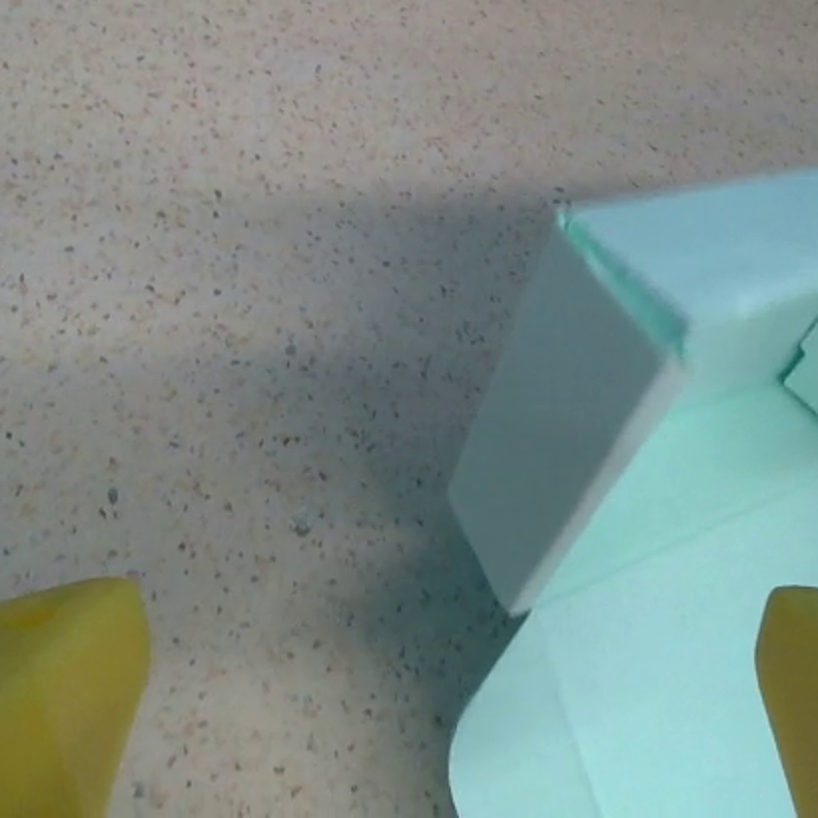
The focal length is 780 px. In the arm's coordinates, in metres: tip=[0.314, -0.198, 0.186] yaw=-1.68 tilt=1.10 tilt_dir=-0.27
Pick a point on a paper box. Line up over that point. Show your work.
Paper box: pixel (585, 467)
Spot straight below the gripper: (282, 771)
Error right in the picture: about 0.041 m
Error up in the picture: about 0.045 m
Picture right, in the arm's axes = (cos(yaw), sin(yaw)) = (cos(-1.68), sin(-1.68)) = (-0.109, -0.994)
Picture up, in the arm's axes = (-sin(yaw), cos(yaw)) = (0.994, -0.109)
Move = error right * picture right + error up * picture up = 0.041 * (-0.109, -0.994) + 0.045 * (0.994, -0.109) = (0.040, -0.046) m
Goal = tip + move = (0.314, -0.198) + (0.040, -0.046) = (0.354, -0.244) m
Distance to move = sqrt(0.040^2 + (-0.046)^2) = 0.061 m
Lined up already (within 0.02 m)? 0.061 >= 0.02, so no
